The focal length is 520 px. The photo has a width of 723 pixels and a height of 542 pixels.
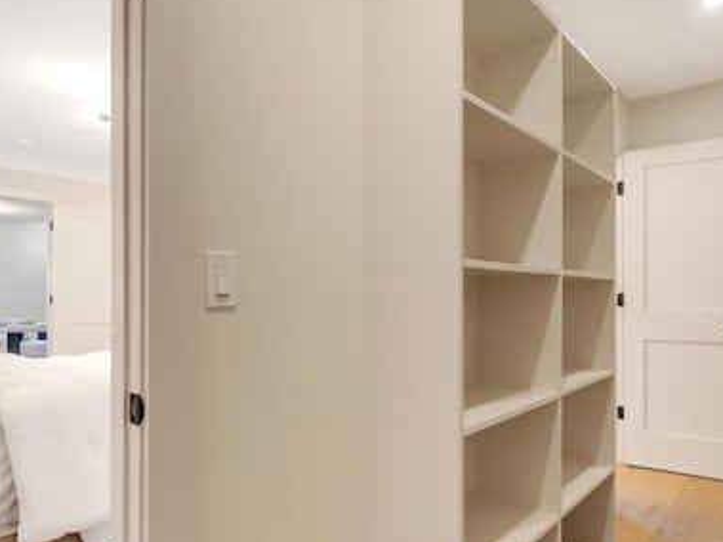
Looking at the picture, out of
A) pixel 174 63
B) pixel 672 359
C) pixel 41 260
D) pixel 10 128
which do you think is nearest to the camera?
pixel 174 63

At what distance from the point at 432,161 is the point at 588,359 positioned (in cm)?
146

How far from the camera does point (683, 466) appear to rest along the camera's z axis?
10.3ft

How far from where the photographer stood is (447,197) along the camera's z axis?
49.3 inches

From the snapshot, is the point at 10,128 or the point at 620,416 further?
the point at 10,128

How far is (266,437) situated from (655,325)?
9.72ft

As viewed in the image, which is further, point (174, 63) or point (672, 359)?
point (672, 359)

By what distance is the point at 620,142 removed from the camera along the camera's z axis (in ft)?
11.6

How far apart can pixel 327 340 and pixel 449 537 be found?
1.82 feet

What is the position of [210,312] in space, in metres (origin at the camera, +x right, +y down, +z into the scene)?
(-0.31, 0.09, 1.09)

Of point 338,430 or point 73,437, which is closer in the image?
point 338,430

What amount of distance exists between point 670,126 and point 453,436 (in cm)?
315

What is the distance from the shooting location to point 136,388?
3.18 ft

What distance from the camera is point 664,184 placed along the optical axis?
3.28m

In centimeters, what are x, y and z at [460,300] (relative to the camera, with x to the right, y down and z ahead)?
(23, 7, 122)

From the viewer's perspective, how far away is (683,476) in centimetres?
311

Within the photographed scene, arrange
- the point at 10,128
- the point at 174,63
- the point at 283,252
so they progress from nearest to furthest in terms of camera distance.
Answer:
the point at 174,63 < the point at 283,252 < the point at 10,128

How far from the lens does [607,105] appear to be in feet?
7.36

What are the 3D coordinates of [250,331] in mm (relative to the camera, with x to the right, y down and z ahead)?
(-244, 137, 1166)

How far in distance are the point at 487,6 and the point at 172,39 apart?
102cm

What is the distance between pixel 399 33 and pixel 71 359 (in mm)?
2477

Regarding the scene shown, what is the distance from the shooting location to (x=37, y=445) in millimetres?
1894

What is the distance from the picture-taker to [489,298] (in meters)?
1.90
